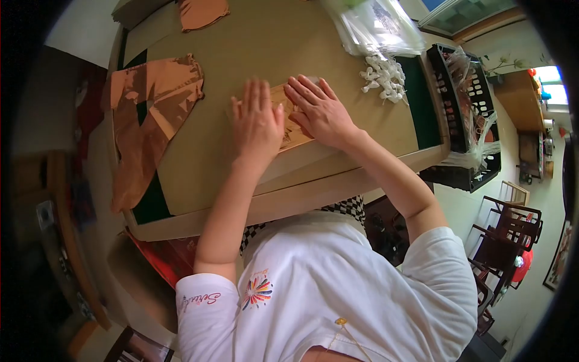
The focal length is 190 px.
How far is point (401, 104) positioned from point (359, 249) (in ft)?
1.09

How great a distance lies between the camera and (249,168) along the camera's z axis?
28.1cm

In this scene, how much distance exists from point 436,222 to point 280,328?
11.22 inches

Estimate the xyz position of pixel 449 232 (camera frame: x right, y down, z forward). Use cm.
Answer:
(23.4, 8.0, 19.7)

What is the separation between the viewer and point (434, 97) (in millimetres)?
357

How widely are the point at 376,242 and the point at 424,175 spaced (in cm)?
40.4

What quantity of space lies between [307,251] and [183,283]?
22.5cm

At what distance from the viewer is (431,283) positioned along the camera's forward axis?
6.29 inches

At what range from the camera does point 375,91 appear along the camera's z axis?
0.34 meters

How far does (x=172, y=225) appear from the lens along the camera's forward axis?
1.106 ft

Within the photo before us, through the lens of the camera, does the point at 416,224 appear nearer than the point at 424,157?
Yes

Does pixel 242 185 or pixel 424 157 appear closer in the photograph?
pixel 242 185

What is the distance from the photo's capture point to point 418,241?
22.0cm

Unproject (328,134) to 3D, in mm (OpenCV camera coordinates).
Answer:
(59, -78, 315)

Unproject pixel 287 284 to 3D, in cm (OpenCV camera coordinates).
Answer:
(-1.0, 15.6, 24.4)

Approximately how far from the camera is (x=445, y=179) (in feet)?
1.49

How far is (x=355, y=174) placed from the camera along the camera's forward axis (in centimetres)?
36.5

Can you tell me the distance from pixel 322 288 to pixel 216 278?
164 millimetres

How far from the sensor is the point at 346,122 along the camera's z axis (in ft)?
1.02

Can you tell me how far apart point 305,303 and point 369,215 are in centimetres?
67.4
